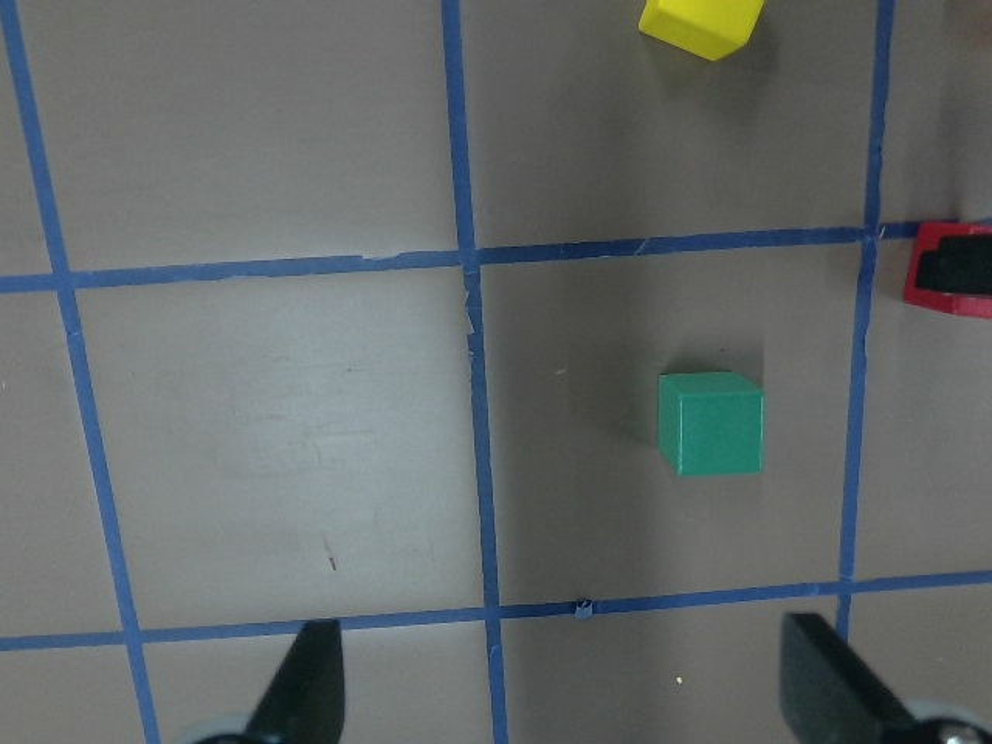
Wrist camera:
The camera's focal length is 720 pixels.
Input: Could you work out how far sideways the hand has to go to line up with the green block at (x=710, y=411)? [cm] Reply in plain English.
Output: The left-right offset of the green block at (x=710, y=411) with respect to the end effector is 10.5 cm right.
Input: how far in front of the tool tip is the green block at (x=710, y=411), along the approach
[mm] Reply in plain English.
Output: Ignoring sideways offset, the green block at (x=710, y=411) is ahead of the fingertips along the gripper's axis by 250 mm.
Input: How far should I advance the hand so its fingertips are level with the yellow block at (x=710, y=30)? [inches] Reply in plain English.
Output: Measured along the approach axis, the fingertips are short of the yellow block at (x=710, y=30) by 8.9 in.
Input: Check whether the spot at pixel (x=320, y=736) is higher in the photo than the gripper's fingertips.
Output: No.
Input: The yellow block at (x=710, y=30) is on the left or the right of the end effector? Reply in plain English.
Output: The side of the gripper that the yellow block at (x=710, y=30) is on is the right.
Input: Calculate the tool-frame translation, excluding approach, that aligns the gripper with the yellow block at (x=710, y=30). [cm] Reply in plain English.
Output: The in-plane displacement from the gripper axis to the yellow block at (x=710, y=30) amounts to 9.1 cm right and 20.6 cm up.
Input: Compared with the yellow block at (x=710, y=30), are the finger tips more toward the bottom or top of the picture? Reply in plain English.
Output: The finger tips are closer to the bottom edge than the yellow block at (x=710, y=30).
